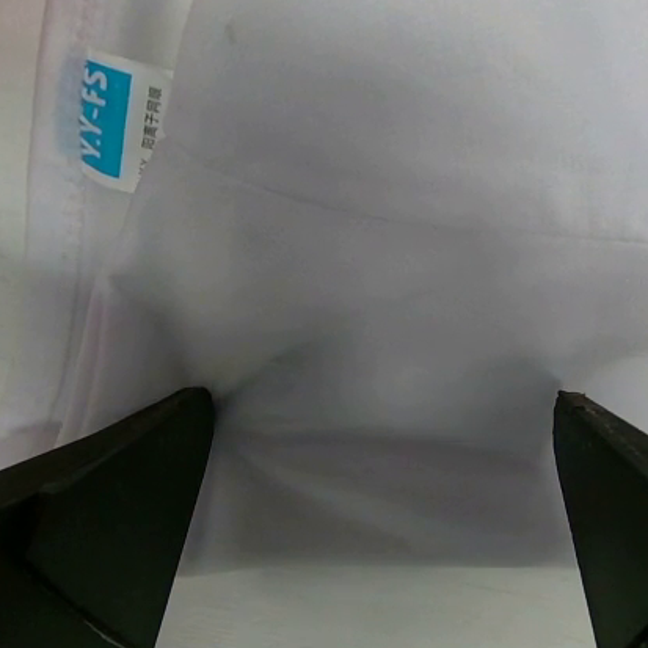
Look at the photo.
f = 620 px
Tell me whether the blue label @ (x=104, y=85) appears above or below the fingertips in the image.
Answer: above
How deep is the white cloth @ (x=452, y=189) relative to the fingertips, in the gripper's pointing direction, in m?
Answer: 0.028
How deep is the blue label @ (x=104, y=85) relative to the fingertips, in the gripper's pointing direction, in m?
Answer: 0.034
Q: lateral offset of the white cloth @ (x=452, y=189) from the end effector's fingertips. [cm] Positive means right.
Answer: 1.6
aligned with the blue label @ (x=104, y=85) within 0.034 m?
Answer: nope
